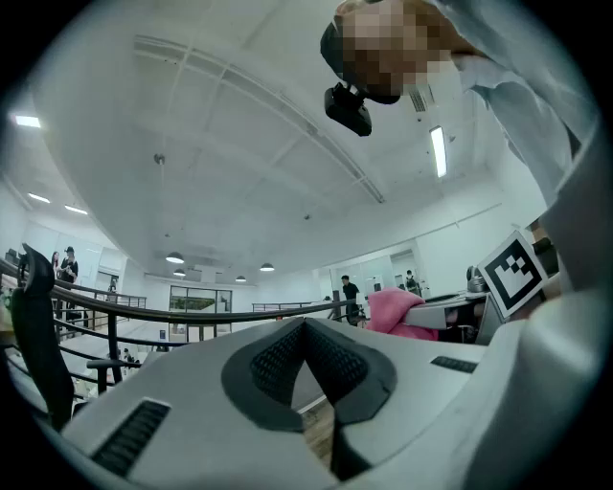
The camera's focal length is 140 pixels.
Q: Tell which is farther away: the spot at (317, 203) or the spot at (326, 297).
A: the spot at (326, 297)
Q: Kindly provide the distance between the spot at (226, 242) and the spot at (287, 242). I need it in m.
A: about 2.40 meters
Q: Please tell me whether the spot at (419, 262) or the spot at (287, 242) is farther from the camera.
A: the spot at (287, 242)
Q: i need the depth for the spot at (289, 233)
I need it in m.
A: about 5.29 meters
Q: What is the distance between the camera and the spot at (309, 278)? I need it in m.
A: about 5.62 meters
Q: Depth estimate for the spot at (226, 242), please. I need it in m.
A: about 5.12 meters
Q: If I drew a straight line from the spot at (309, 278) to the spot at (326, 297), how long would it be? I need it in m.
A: about 0.96 meters
